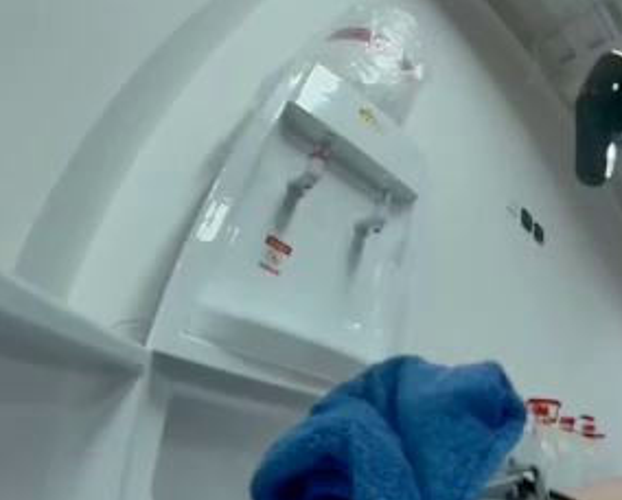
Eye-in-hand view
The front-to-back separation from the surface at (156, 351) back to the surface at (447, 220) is 758 mm.
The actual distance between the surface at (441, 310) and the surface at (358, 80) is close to 651 mm.
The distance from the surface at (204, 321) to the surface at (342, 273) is 204 mm.
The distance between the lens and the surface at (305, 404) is 369 mm.
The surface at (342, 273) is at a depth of 457 mm.
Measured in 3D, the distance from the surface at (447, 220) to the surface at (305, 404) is 873 mm.
